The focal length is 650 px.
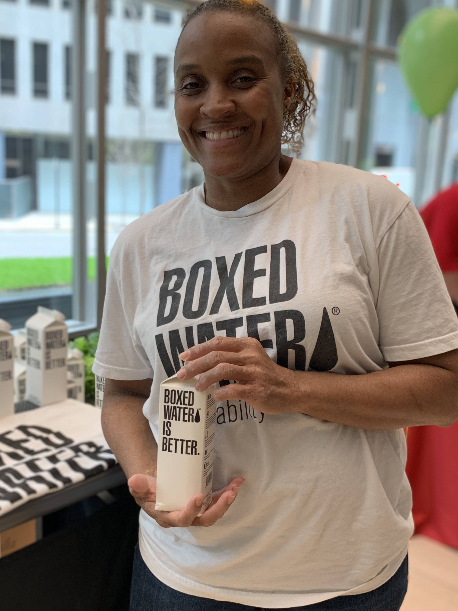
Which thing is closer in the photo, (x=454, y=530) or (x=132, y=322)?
(x=132, y=322)

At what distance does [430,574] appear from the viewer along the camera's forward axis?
2570mm

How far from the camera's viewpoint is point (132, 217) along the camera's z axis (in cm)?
435

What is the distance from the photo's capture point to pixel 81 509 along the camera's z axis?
1.43 metres

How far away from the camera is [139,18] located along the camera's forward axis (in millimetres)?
4188

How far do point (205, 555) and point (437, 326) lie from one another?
484 mm

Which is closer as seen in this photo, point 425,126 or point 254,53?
point 254,53

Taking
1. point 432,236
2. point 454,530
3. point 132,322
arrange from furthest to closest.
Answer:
point 432,236
point 454,530
point 132,322

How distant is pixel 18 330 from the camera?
1.66m

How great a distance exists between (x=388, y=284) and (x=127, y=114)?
3.67 m

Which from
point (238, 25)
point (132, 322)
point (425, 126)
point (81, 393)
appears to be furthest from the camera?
point (425, 126)

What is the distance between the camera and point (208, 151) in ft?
3.08

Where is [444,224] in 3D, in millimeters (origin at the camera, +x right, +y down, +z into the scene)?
(1041, -386, 3214)

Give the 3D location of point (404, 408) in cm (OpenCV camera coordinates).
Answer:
(25, 14, 91)

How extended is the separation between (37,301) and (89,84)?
7.15ft

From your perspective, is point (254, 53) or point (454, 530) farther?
point (454, 530)

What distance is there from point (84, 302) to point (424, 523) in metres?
2.44

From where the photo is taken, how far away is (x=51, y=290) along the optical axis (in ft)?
13.2

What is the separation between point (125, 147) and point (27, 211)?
2.53 ft

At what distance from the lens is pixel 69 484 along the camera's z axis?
47.4 inches

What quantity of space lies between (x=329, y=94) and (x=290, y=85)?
488 centimetres

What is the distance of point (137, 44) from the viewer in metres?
4.19

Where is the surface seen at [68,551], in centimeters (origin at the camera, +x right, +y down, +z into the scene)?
(-30, 46, 117)
